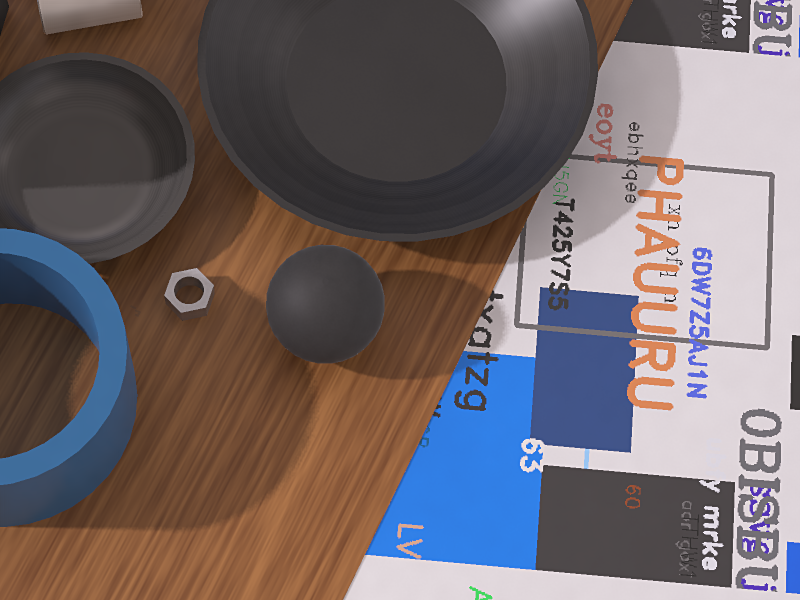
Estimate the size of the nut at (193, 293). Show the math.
Real size ≈ 1.8 cm
Edges: (165, 299), (213, 289)
Apparent size = √((213 - 165)² + (299 - 289)²) = 49 px
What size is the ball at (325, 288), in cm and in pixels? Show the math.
Real size ≈ 4.2 cm
Edges: (325, 245), (325, 363)
Apparent size = 363 - 245 = 118 px
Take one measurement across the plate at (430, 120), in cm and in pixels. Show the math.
Real size ≈ 14.0 cm
Edges: (209, 120), (587, 120)
Apparent size = 587 - 209 = 378 px
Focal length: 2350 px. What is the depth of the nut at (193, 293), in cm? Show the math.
Depth = focal length · real size / apparent size = 2350 · 1.8 / 49 = 86.3 cm
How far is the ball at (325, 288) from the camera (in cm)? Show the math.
Depth = focal length · real size / apparent size = 2350 · 4.2 / 118 = 83.6 cm
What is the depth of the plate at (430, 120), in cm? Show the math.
Depth = focal length · real size / apparent size = 2350 · 14.0 / 378 = 87.0 cm
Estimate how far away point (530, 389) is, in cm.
85.9
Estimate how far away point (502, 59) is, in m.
0.903
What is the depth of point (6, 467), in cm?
79.1
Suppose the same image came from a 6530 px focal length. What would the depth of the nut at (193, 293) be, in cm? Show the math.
Depth = focal length · real size / apparent size = 6530 · 1.8 / 49 = 239.9 cm
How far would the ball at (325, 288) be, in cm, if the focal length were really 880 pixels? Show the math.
Depth = focal length · real size / apparent size = 880 · 4.2 / 118 = 31.3 cm
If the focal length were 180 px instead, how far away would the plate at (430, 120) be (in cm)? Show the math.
Depth = focal length · real size / apparent size = 180 · 14.0 / 378 = 6.7 cm
